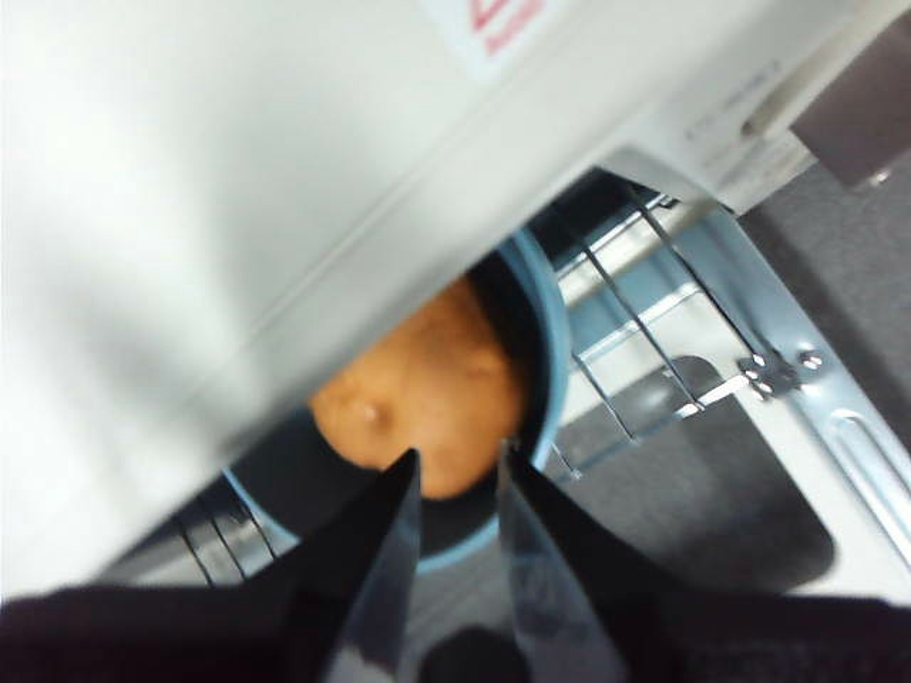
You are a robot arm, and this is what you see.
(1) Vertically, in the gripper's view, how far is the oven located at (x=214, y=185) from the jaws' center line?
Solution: 59 millimeters up
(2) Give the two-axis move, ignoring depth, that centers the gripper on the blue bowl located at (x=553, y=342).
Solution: 22 millimeters to the right, 15 millimeters up
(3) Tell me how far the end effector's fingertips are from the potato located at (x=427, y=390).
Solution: Roughly 38 millimeters
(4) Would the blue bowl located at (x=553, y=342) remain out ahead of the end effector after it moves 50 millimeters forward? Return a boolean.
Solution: False
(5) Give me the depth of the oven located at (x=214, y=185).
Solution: Roughly 94 millimeters
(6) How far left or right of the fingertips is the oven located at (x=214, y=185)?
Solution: 37 millimeters to the left
